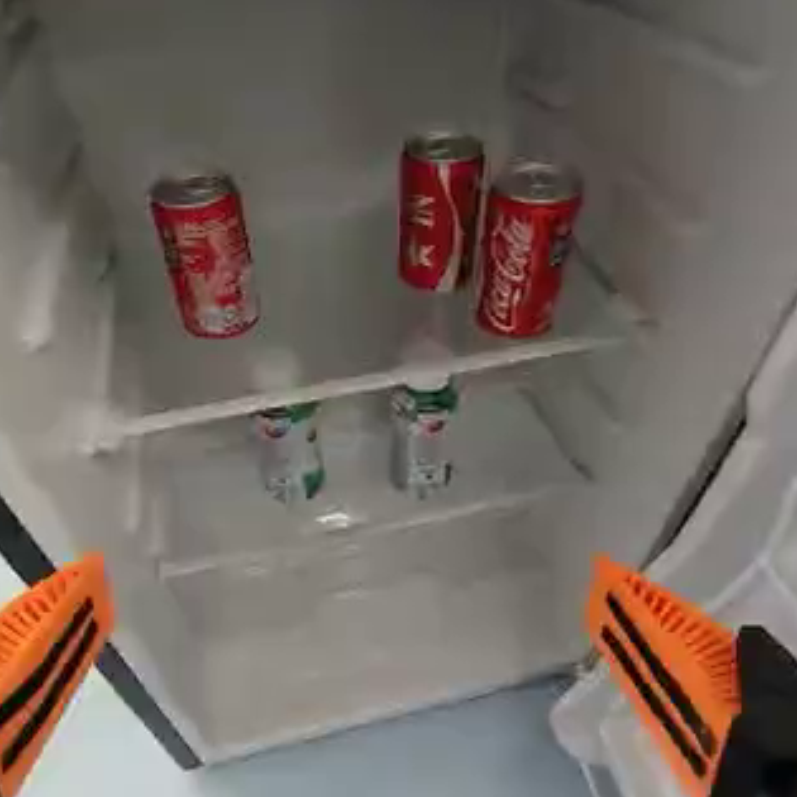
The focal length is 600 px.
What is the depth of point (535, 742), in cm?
60.9
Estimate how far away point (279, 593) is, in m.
0.673
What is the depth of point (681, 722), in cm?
13.3
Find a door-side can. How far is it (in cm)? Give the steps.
Position in the image: (527, 251)
Opposite edges: (506, 335), (540, 163)
Size in pixels = √((540 − 506)² + (335 − 163)²) = 175 px
True size ≈ 10.9 cm
Distance from the camera = focal length × true size ÷ size in pixels = 600 × 10.9 ÷ 175 = 37.4 cm
